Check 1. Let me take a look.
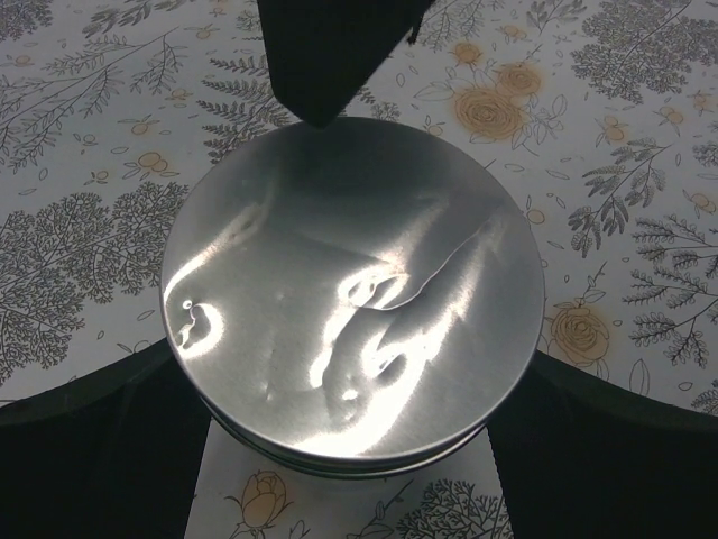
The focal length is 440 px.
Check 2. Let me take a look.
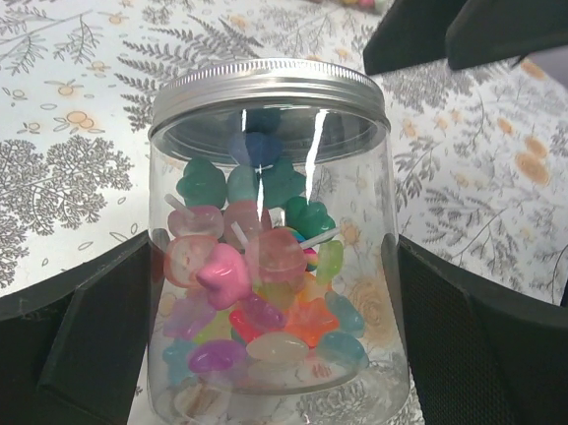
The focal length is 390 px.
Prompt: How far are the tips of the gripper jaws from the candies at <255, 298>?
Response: ~5.1 centimetres

